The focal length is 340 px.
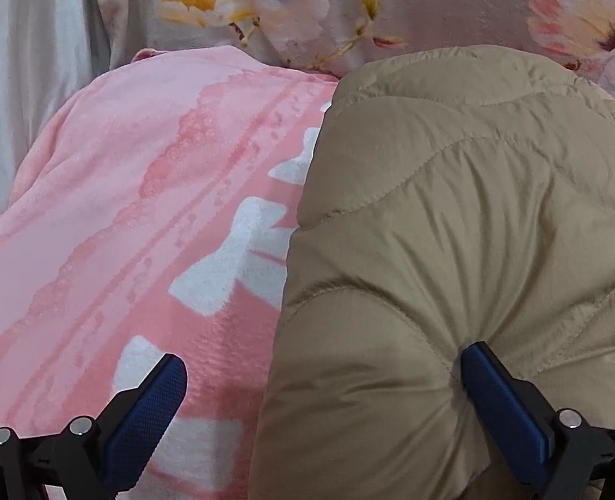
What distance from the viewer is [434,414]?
0.08 meters

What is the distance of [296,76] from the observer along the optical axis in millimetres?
464

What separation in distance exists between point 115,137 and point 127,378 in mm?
289

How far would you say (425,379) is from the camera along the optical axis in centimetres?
8.4

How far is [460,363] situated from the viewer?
9.3 centimetres

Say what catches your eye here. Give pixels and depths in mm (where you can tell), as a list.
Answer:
- pink blanket (114,206): 295 mm
- tan quilted jacket (473,239)

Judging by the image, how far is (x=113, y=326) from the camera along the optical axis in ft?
0.61

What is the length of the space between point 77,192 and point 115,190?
5.7 centimetres

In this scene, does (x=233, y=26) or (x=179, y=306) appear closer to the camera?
(x=179, y=306)

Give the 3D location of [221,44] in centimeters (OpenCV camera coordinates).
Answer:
(-14.6, -34.1, 46.9)

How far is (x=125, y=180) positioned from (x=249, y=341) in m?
0.24

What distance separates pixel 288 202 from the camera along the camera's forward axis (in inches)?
10.90

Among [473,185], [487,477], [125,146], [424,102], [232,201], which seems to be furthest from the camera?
[125,146]

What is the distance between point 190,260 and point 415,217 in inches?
6.87

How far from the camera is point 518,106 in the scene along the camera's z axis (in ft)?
0.39

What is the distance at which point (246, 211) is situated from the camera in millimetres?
267

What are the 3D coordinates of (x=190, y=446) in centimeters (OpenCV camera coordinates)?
(-5.6, 9.3, 13.2)

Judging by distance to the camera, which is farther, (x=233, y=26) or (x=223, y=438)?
(x=233, y=26)
